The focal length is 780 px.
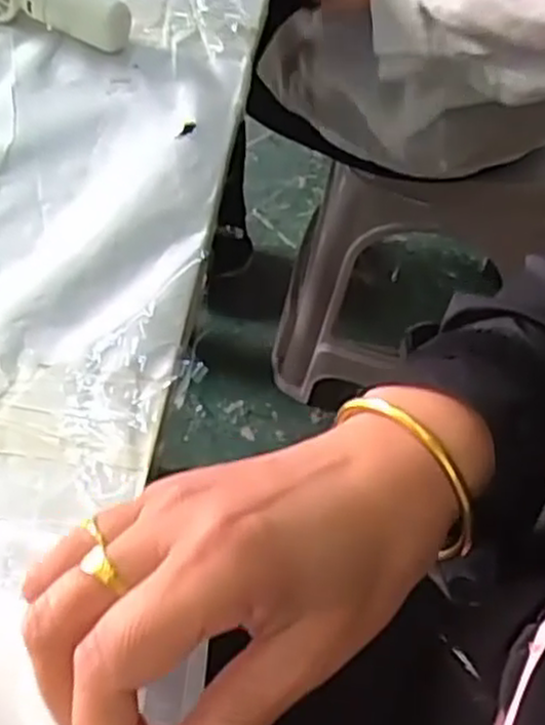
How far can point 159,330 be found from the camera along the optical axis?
38.1 cm

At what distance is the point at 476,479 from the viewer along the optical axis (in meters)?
0.26

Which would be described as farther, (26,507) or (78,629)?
(26,507)

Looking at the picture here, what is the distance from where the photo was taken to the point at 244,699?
22.3 centimetres

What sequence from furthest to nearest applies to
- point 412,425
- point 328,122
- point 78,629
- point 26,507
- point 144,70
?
1. point 328,122
2. point 144,70
3. point 26,507
4. point 412,425
5. point 78,629

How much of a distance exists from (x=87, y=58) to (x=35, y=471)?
28.1 cm

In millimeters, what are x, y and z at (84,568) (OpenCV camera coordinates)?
(-55, 60, 224)

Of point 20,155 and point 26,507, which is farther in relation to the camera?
point 20,155

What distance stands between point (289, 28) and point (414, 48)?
197 millimetres

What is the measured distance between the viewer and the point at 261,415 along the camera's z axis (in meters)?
1.20

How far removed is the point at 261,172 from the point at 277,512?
1326 millimetres

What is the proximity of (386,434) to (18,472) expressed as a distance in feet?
0.55

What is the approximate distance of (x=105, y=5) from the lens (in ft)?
1.57

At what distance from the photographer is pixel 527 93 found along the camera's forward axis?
59.6cm

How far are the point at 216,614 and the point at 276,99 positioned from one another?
2.381ft

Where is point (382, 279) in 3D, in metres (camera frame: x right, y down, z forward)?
(0.189, -0.142, 1.364)

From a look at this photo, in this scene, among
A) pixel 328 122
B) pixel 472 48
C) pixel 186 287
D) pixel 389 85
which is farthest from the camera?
pixel 328 122

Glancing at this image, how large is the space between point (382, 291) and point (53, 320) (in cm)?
103.3

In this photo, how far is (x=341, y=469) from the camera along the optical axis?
0.803 feet

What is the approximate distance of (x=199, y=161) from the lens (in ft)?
1.44

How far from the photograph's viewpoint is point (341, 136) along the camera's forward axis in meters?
0.82

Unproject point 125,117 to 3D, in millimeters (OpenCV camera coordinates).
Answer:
(-86, -143, 464)

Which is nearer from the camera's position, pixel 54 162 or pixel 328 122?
pixel 54 162
